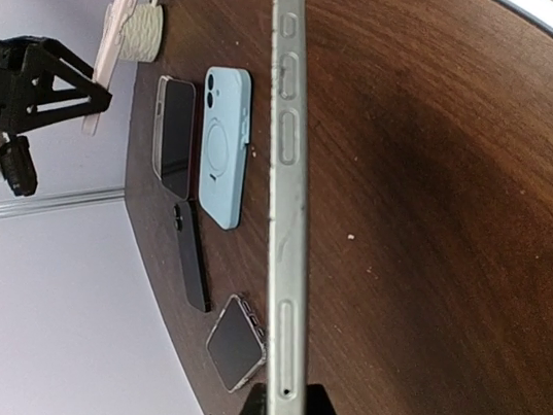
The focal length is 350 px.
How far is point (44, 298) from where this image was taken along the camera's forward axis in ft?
2.093

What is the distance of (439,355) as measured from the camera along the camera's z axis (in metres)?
0.162

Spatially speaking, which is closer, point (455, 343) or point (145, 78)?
point (455, 343)

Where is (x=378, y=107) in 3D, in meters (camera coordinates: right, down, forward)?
(0.056, -0.055, 0.181)

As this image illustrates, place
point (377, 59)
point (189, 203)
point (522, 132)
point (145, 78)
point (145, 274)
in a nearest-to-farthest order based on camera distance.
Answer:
1. point (522, 132)
2. point (377, 59)
3. point (189, 203)
4. point (145, 78)
5. point (145, 274)

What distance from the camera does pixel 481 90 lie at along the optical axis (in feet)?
0.428

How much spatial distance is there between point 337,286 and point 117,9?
260 mm

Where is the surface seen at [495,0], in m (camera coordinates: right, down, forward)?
(0.096, -0.093, 0.114)

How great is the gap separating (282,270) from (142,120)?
62.9 centimetres

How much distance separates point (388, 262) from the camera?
0.616ft

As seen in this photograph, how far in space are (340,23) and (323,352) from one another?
0.757 ft

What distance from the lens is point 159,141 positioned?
0.493 m

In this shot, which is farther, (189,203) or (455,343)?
(189,203)

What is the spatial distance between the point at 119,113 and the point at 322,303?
70.7 cm

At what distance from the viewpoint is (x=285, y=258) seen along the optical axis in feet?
0.211

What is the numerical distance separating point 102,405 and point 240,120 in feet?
1.962

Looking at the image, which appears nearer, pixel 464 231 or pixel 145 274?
pixel 464 231

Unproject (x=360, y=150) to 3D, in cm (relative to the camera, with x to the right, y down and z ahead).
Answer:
(4.9, -3.3, 19.6)

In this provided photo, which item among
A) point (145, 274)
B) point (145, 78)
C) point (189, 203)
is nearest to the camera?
point (189, 203)

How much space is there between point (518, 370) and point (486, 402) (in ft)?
0.092

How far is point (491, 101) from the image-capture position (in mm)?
127

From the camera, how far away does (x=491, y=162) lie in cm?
13.2

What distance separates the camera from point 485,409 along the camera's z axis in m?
0.137
